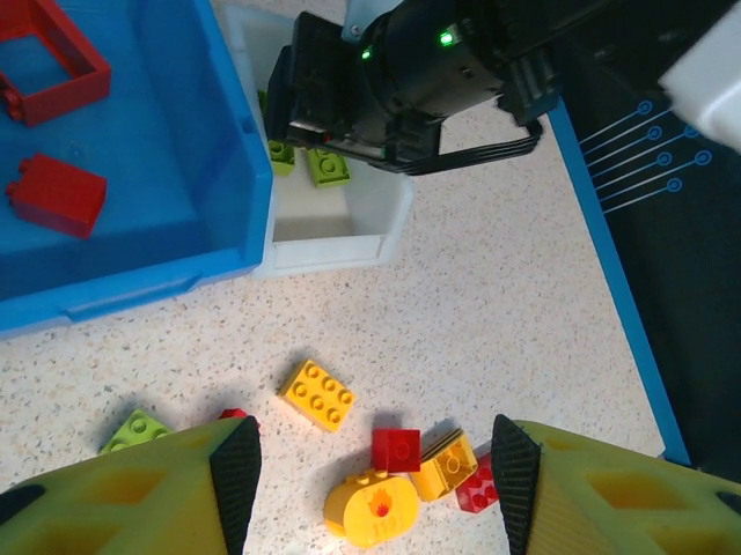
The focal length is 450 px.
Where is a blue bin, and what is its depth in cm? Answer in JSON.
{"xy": [139, 283], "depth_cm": 24.9}
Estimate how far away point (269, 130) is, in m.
0.279
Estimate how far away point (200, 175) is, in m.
0.308
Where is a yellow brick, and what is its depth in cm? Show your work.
Position in the image: (317, 396)
Endpoints: (292, 375), (344, 417)
Size in pixels = sqrt((344 - 292)**2 + (417 - 375)**2) = 67 px
Actual size ~ 4.9 cm
Distance from the camera = focal length * actual size / size in pixels = 450 * 4.9 / 67 = 32.9 cm
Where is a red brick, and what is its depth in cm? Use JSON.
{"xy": [56, 193], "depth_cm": 25.7}
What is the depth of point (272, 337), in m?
0.339
